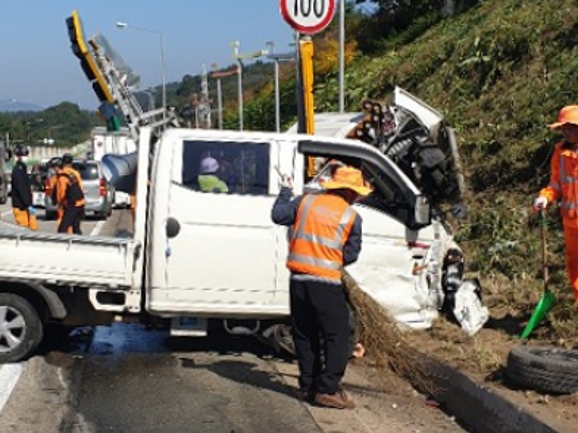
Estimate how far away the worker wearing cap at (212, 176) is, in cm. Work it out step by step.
Endpoints: (207, 155), (222, 193)
Real size ≈ 33.7 cm
Size in pixels = √((222 − 207)² + (193 − 155)²) = 41 px
Focal length ≈ 1020 px
Distance = focal length × real size / size in pixels = 1020 × 33.7 / 41 = 838.4 cm
